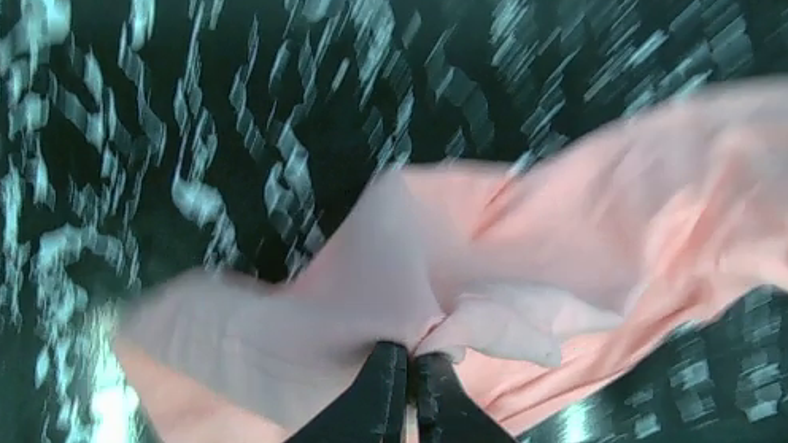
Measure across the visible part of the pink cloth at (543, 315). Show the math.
Physical size ≈ 16.9 cm
Edges: (504, 165), (567, 404)
Size in pixels = √((567 - 504)² + (404 - 165)²) = 247 px
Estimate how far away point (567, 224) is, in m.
0.393
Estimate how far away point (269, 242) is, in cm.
38.0
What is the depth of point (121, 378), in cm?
35.3
